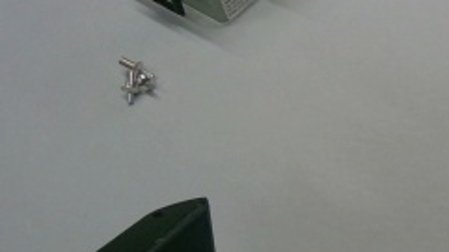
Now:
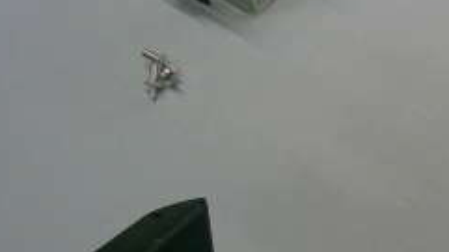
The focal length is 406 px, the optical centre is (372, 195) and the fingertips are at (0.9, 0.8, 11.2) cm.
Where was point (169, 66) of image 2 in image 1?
[145, 73]
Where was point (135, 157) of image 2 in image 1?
[112, 159]
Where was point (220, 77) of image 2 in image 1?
[195, 82]
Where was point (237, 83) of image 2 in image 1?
[211, 87]
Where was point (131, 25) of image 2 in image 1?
[109, 35]
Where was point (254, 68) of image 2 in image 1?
[227, 73]
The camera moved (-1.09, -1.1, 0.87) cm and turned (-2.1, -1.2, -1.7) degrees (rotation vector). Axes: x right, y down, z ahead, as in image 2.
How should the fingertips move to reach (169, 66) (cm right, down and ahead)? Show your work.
Same point in image 1: (145, 73)
Lens distortion: small
Corrected for the turn = (145, 73) rotated by (2.1, 1.2, 1.7) degrees = (157, 51)
Disparity in y = 51 - 66 = -15 px
Pixels from centre = 51 - 195 = -144 px
Depth = (focal length · move down - pixels from centre · move ahead) / disparity = (406 · (-1.1) - (-144) · 0.87) / (-15) = (-446.6 - (-125.28)) / (-15) = -321.32 / (-15) = 21.4 cm
Right of the camera ≈ -10.8 cm
Down from the camera ≈ -6.9 cm
Offset = (right, down, depth) - fingertips = (-10.8, -6.9, 21.4) - (0.9, 0.8, 11.2) = (-11.7, -7.7, 10.2) cm
Is that point where the fingertips would close? no
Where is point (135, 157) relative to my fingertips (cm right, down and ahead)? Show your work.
Same point in image 1: (112, 159)
Lens distortion: small
Corrected for the turn = (112, 159) rotated by (2.1, 1.2, 1.7) degrees = (124, 137)
Disparity in y = 137 - 157 = -20 px
Pixels from centre = 137 - 195 = -58 px
Depth = (focal length · move down - pixels from centre · move ahead) / disparity = (406 · (-1.1) - (-58) · 0.87) / (-20) = (-446.6 - (-50.46)) / (-20) = -396.14 / (-20) = 19.8 cm
Right of the camera ≈ -11.7 cm
Down from the camera ≈ -1.8 cm
Offset = (right, down, depth) - fingertips = (-11.7, -1.8, 19.8) - (0.9, 0.8, 11.2) = (-12.6, -2.6, 8.6) cm
Is that point where the fingertips would close? no
